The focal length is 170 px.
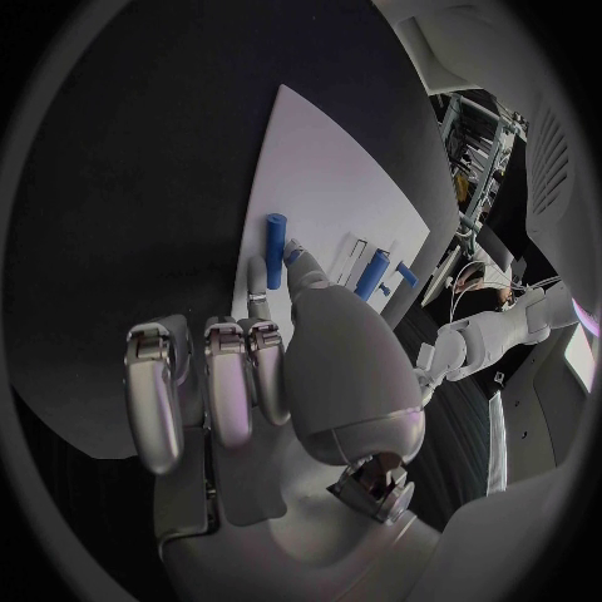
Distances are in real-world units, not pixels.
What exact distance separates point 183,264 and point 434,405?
1807mm

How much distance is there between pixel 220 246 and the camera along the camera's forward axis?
112 mm

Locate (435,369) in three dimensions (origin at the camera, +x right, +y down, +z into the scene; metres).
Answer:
(0.308, 0.122, 0.287)

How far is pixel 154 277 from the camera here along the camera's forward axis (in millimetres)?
95

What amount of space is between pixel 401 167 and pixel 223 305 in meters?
0.23

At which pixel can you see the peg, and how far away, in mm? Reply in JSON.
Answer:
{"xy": [276, 233], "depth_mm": 114}

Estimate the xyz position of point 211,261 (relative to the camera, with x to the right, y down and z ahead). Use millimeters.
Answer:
(-63, -23, 114)

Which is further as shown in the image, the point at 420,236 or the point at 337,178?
the point at 420,236

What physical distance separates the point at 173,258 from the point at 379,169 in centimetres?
19.6

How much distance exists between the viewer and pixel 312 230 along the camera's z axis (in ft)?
0.48

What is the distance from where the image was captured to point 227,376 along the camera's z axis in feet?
0.21

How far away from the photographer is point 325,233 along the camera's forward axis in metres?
0.16

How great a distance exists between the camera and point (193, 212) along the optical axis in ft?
0.29

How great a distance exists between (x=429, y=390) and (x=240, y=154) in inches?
18.45

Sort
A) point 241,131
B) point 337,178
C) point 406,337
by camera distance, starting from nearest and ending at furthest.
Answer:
point 241,131
point 337,178
point 406,337

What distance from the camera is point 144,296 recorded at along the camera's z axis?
9.6 cm

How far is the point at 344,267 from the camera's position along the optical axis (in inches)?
7.76

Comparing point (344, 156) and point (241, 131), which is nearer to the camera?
point (241, 131)
